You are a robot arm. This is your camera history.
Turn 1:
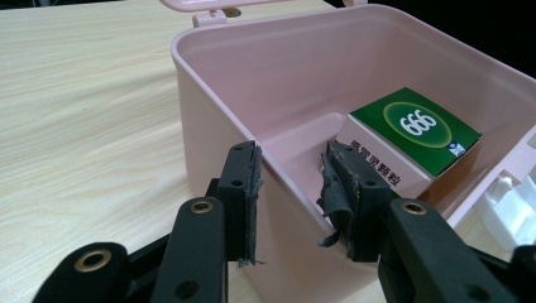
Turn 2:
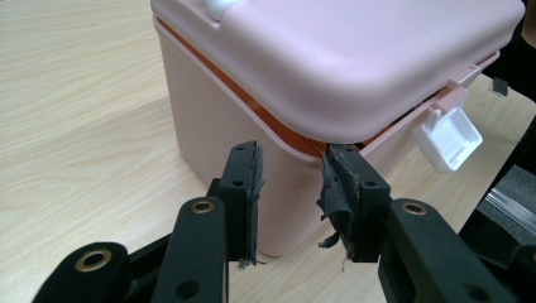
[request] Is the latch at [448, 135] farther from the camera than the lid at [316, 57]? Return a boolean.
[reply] True
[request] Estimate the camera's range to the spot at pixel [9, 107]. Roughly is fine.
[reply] About 10 in
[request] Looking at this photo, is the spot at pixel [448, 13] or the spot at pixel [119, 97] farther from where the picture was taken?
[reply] The spot at pixel [119, 97]
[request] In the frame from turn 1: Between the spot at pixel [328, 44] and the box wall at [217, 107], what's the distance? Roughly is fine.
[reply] About 7 in
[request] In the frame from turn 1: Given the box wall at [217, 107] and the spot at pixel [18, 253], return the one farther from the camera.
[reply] The spot at pixel [18, 253]
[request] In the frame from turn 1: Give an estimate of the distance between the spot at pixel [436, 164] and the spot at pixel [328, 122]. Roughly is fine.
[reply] About 5 in
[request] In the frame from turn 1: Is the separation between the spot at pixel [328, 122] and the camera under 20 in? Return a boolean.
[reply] True
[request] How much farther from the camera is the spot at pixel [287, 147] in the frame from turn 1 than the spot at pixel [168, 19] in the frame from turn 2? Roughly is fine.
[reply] 5 in
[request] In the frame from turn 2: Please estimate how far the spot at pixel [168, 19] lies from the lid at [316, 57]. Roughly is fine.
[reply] About 4 in
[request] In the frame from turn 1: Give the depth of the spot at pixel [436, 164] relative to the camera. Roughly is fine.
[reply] About 8 in
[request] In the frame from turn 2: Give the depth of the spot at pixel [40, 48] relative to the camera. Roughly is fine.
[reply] About 13 in
